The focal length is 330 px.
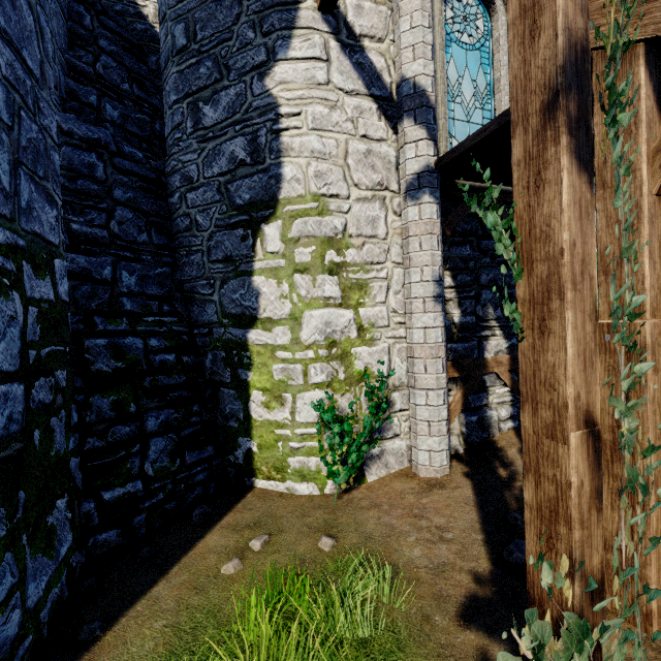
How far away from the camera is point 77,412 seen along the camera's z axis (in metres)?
4.27

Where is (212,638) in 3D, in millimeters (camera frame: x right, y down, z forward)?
(-1041, 2715, 2910)

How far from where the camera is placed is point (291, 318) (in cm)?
520

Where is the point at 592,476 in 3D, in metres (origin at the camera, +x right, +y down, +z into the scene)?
(1.52, 0.85, 1.92)

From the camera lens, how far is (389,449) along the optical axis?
5641 millimetres

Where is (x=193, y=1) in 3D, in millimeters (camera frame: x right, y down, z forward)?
(-2374, -5707, 5734)

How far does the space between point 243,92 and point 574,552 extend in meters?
6.85

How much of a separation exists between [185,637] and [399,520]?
270 cm

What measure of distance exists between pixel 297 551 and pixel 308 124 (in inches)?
234

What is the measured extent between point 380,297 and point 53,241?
14.3ft

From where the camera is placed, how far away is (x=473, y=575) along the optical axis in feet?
11.3

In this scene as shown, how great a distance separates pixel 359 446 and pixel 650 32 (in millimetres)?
5463

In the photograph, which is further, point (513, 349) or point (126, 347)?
point (513, 349)

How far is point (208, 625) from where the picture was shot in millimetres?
3043

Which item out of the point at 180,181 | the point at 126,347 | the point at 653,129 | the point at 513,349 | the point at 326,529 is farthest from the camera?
the point at 513,349

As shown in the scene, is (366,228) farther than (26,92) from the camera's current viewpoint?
Yes

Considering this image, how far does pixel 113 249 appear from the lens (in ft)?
17.5

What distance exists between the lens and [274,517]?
4.69 meters

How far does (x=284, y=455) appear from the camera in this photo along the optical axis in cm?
536

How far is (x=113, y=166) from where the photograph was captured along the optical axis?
222 inches

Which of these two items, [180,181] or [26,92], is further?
[180,181]

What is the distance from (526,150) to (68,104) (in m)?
7.22

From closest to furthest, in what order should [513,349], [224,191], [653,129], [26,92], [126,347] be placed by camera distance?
[653,129], [26,92], [126,347], [224,191], [513,349]
